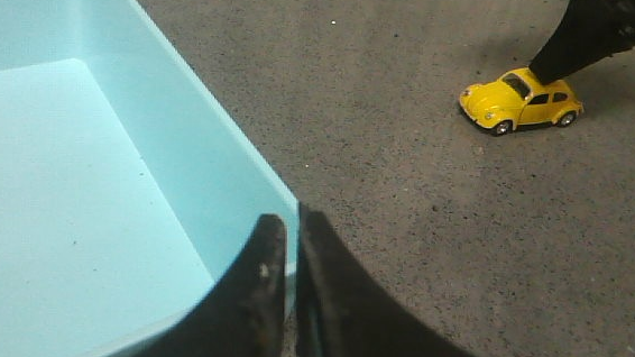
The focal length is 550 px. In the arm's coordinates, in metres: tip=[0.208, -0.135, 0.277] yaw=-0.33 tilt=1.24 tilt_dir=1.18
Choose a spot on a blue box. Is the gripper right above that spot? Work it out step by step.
Blue box: at (100, 190)
Going straight down, the gripper lands: below the picture
Error right in the picture ≈ -0.082 m
Error up in the picture ≈ 0.162 m
Picture right, in the arm's axes = (cos(yaw), sin(yaw)) = (cos(-0.33), sin(-0.33)) = (0.946, -0.324)
Picture up, in the arm's axes = (-sin(yaw), cos(yaw)) = (0.324, 0.946)
Move = error right · picture right + error up · picture up = -0.082 · (0.946, -0.324) + 0.162 · (0.324, 0.946) = (-0.025, 0.180) m
Target = tip + move = (0.208, -0.135) + (-0.025, 0.180) = (0.183, 0.045) m
Distance to move = √((-0.025)² + 0.180²) = 0.182 m
Lined up (within 0.02 m)? 0.182 ≥ 0.02, so no
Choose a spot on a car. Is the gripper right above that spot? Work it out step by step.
Car: at (516, 100)
Going straight down, the gripper lands: below the picture
Error right in the picture ≈ 0.213 m
Error up in the picture ≈ 0.288 m
Picture right, in the arm's axes = (cos(yaw), sin(yaw)) = (cos(-0.33), sin(-0.33)) = (0.946, -0.324)
Picture up, in the arm's axes = (-sin(yaw), cos(yaw)) = (0.324, 0.946)
Move = error right · picture right + error up · picture up = 0.213 · (0.946, -0.324) + 0.288 · (0.324, 0.946) = (0.295, 0.203) m
Target = tip + move = (0.208, -0.135) + (0.295, 0.203) = (0.503, 0.068) m
Distance to move = √(0.295² + 0.203²) = 0.358 m
Lined up (within 0.02 m)? 0.358 ≥ 0.02, so no
